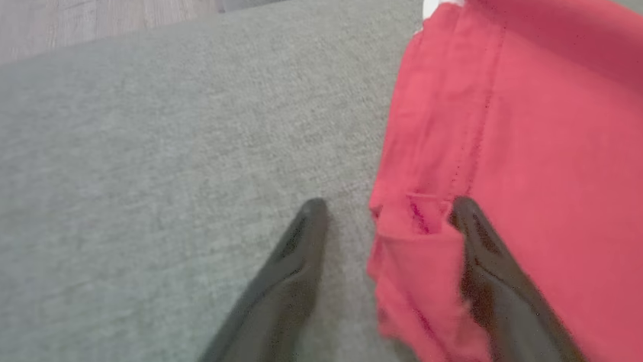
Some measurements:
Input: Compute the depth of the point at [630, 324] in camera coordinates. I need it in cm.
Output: 7 centimeters
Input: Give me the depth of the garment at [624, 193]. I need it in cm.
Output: 9 centimeters
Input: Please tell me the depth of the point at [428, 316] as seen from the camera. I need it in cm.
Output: 8 centimeters
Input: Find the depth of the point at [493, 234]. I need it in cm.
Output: 8 centimeters
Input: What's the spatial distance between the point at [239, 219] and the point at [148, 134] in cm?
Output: 5 centimeters
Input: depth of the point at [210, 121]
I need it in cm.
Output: 12 centimeters
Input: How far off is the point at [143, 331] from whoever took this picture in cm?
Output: 9 centimeters
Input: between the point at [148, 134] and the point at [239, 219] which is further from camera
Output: the point at [148, 134]
